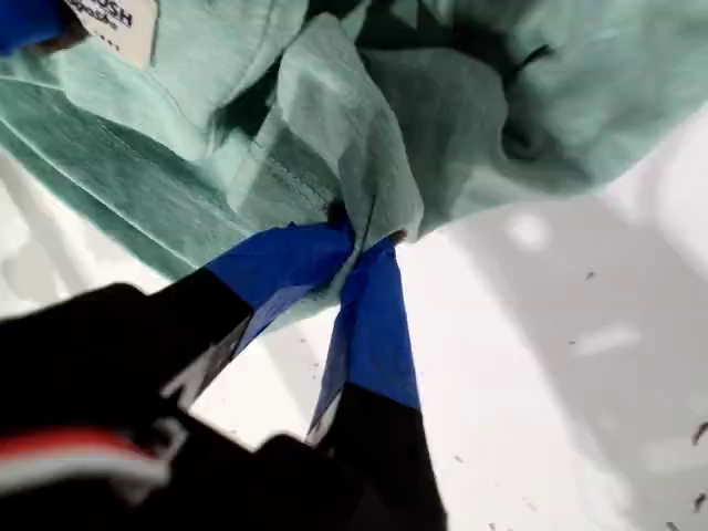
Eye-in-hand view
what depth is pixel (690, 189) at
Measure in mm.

I'd estimate 154 millimetres.

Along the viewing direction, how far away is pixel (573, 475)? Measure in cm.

Close to 22.6 centimetres.

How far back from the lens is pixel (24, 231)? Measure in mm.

Depth: 387 millimetres.

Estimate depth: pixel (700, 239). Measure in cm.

16.0 centimetres, roughly.

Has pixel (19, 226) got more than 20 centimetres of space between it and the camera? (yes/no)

yes

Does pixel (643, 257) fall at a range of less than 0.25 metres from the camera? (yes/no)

yes

